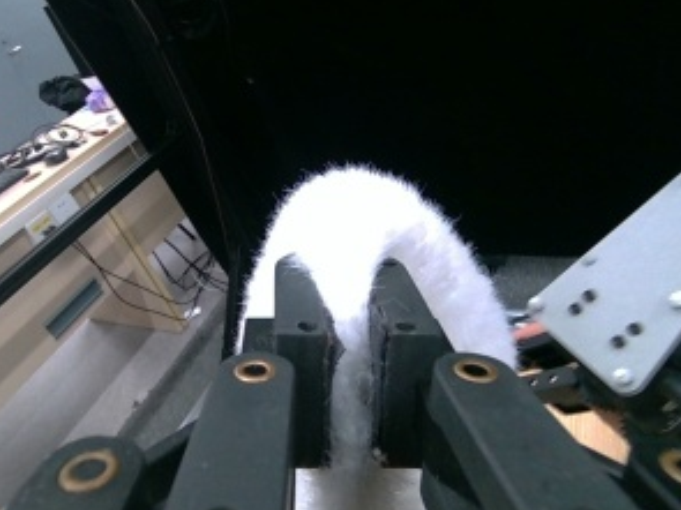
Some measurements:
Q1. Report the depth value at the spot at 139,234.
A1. 165.6 centimeters

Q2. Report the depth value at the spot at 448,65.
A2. 123.4 centimeters

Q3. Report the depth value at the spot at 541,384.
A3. 26.2 centimeters

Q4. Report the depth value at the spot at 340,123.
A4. 145.7 centimeters

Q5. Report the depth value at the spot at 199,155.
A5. 142.8 centimeters

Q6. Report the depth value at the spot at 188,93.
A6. 135.5 centimeters

